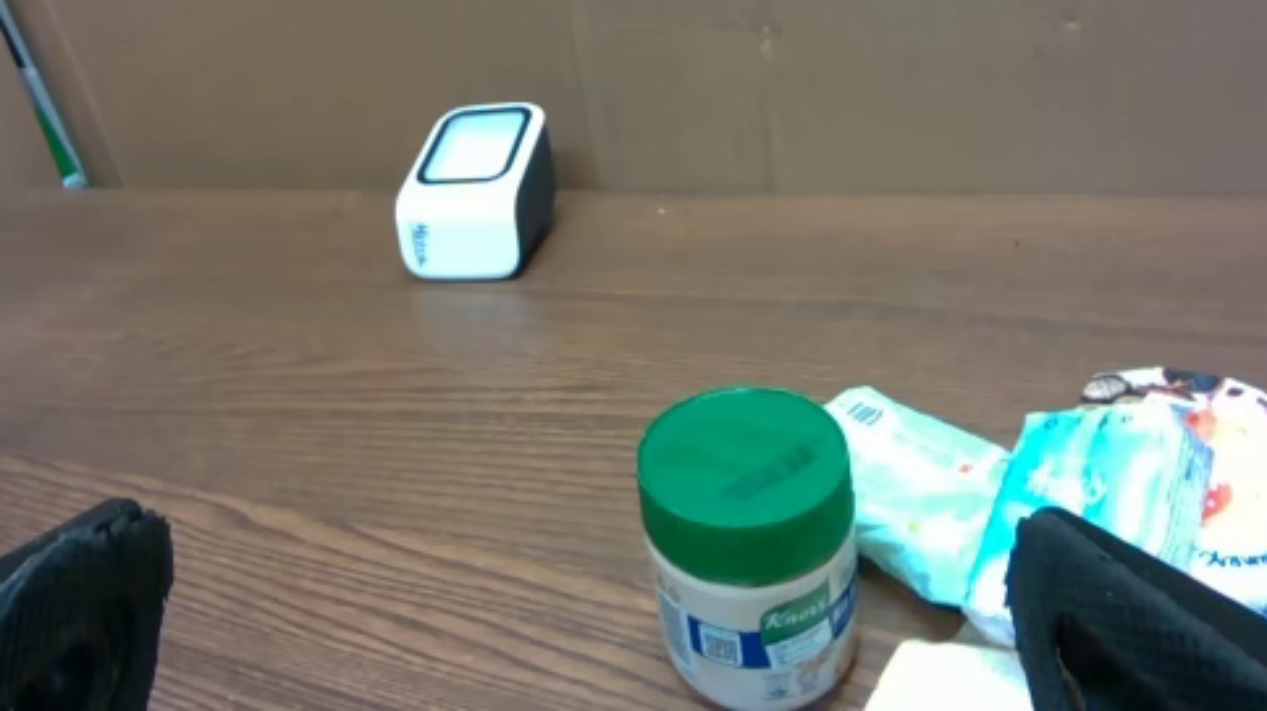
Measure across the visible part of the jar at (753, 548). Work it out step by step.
True size ~ 6.0 cm
Edges: (653, 562), (853, 536)
Size in the image = sqrt((853 - 653)**2 + (562 - 536)**2) = 202 px
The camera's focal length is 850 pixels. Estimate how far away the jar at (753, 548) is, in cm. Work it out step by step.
Distance from the camera = focal length * true size / size in the image = 850 * 6.0 / 202 = 25.2 cm
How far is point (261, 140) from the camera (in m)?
0.856
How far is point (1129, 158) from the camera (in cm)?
53.8
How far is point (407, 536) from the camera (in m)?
0.368
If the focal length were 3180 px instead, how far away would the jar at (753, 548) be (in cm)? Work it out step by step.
Distance from the camera = focal length * true size / size in the image = 3180 * 6.0 / 202 = 94.5 cm
